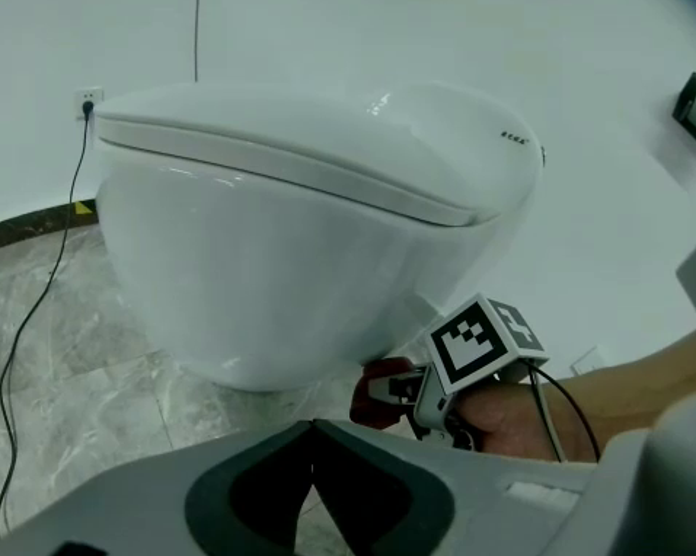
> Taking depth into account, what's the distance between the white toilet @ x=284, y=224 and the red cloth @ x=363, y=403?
The white toilet @ x=284, y=224 and the red cloth @ x=363, y=403 sit about 25.1cm from each other.
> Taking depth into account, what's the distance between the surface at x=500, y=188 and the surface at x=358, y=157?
The surface at x=500, y=188 and the surface at x=358, y=157 sit about 29.5cm from each other.
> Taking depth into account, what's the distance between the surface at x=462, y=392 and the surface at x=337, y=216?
The surface at x=462, y=392 and the surface at x=337, y=216 sit about 16.2cm from each other.
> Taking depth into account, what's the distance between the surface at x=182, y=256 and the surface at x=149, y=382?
The surface at x=182, y=256 and the surface at x=149, y=382 sit about 37.5cm from each other.
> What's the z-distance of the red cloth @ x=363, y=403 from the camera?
From the viewpoint of this photo, the red cloth @ x=363, y=403 is 26.3cm away.
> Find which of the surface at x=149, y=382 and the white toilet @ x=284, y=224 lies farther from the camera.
Comparing the white toilet @ x=284, y=224 and the surface at x=149, y=382, the more distant object is the surface at x=149, y=382.
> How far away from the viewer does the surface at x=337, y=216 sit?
The depth of the surface at x=337, y=216 is 12.2cm.
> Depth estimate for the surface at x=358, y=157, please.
The depth of the surface at x=358, y=157 is 11.5cm.
